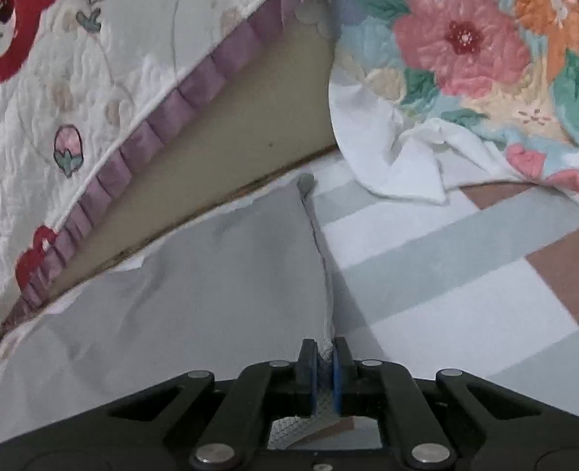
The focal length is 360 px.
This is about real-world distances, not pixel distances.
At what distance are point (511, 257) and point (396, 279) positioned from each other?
3.34 inches

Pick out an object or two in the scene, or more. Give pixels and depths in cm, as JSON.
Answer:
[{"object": "flower quilt", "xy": [545, 48], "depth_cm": 28.1}, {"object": "bear quilt", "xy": [79, 72], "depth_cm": 41.3}]

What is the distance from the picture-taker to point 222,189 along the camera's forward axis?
1.699ft

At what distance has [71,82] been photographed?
0.419m

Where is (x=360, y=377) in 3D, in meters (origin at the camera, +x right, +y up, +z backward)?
(0.020, -0.040, -0.095)

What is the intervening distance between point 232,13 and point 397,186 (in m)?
0.276

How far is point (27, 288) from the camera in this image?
0.589 meters

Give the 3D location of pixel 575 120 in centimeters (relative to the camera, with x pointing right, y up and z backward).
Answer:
(25.1, 11.1, -23.9)

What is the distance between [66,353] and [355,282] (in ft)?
1.136

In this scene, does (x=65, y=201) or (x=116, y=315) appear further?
(x=65, y=201)

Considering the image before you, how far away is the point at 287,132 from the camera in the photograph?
1.578 feet

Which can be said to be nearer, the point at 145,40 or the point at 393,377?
the point at 393,377

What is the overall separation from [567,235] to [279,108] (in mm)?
372

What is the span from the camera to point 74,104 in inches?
17.15

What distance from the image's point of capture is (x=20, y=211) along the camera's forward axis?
1.652ft

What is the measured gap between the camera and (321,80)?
0.444 metres

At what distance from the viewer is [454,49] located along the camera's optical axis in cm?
35.4
